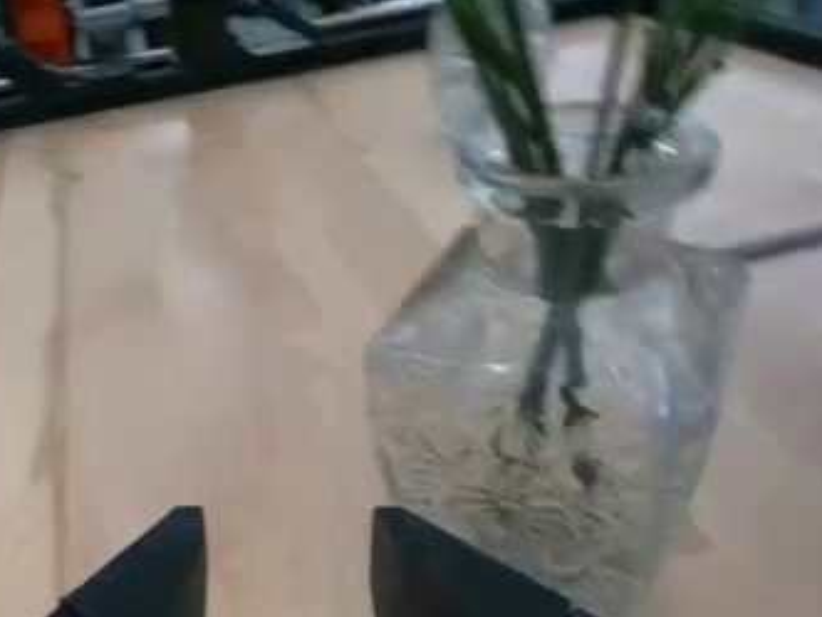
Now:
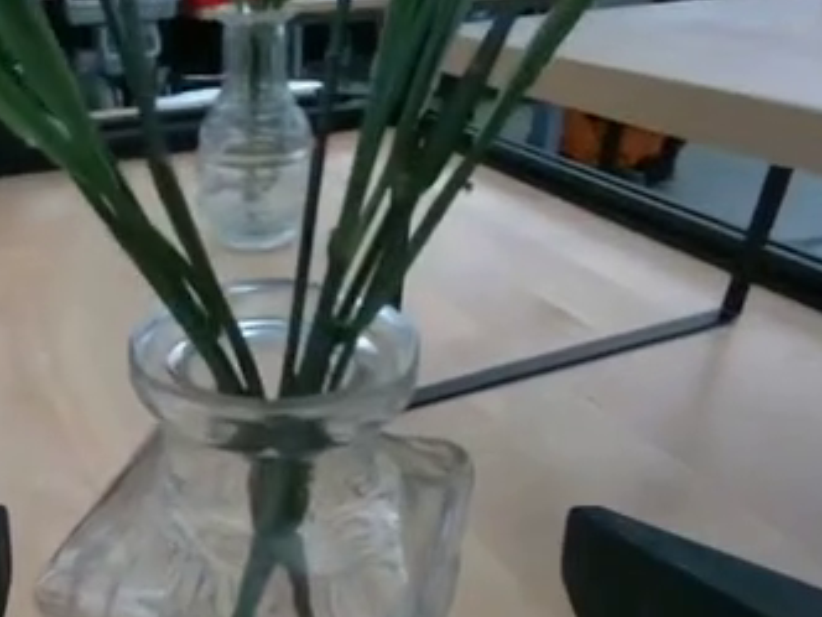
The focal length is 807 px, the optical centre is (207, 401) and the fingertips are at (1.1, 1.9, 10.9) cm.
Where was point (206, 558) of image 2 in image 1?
[512, 321]
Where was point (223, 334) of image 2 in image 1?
[532, 142]
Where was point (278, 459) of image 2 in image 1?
[582, 229]
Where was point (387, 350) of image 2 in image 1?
[683, 147]
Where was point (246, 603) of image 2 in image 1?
[546, 357]
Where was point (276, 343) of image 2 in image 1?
[581, 150]
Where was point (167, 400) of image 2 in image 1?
[487, 184]
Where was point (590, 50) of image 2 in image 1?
out of view
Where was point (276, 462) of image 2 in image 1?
[579, 231]
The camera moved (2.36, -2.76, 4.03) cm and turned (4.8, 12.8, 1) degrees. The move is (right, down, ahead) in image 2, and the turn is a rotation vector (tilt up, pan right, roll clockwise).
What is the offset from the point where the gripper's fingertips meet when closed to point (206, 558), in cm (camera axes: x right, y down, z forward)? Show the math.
Match in image 1: (512, 321)
Lens distortion: small
Corrected for the turn = (512, 321) rotated by (-4.8, -12.8, -1) degrees = (317, 388)
Parallax in y = 388 − 558 = -170 px
Pixels from centre = 388 − 401 = -13 px
Depth = (focal length × move down − pixels from centre × move ahead) ÷ parallax = (807 × (-2.76) − (-13) × 4.03) ÷ (-170) = (-2227.32 − (-52.39)) ÷ (-170) = -2174.93 ÷ (-170) = 12.8 cm
Right of the camera = (x − centre x) × depth ÷ focal length = (206 − 207) × 12.8 ÷ 807 = 0.0 cm
Down from the camera = (y − centre y) × depth ÷ focal length = (558 − 401) × 12.8 ÷ 807 = 2.5 cm
Offset = (right, down, depth) − fingertips = (0.0, 2.5, 12.8) − (1.1, 1.9, 10.9) = (-1.1, 0.6, 1.9) cm
Is that point where the fingertips would close? no
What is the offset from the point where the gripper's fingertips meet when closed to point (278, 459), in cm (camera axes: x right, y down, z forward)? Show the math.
Match in image 1: (582, 229)
Lens distortion: small
Corrected for the turn = (582, 229) rotated by (-4.8, -12.8, -1) degrees = (375, 304)
Parallax in y = 304 − 459 = -155 px
Pixels from centre = 304 − 401 = -97 px
Depth = (focal length × move down − pixels from centre × move ahead) ÷ parallax = (807 × (-2.76) − (-97) × 4.03) ÷ (-155) = (-2227.32 − (-390.91)) ÷ (-155) = -1836.41 ÷ (-155) = 11.8 cm
Right of the camera = (x − centre x) × depth ÷ focal length = (278 − 207) × 11.8 ÷ 807 = 1.0 cm
Down from the camera = (y − centre y) × depth ÷ focal length = (459 − 401) × 11.8 ÷ 807 = 0.8 cm
Offset = (right, down, depth) − fingertips = (1.0, 0.8, 11.8) − (1.1, 1.9, 10.9) = (-0.1, -1.1, 0.9) cm
Is that point where the fingertips would close? maybe
